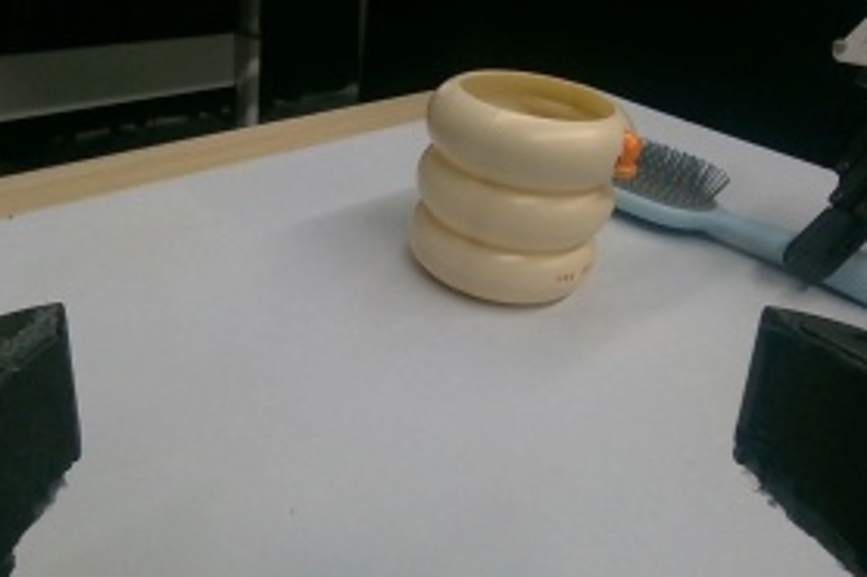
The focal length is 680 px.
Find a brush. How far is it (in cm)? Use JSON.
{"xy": [668, 188], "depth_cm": 44.8}
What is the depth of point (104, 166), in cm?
48.6
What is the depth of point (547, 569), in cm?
22.4
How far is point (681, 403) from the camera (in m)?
0.30
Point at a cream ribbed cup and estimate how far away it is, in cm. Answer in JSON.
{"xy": [513, 176], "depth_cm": 31.1}
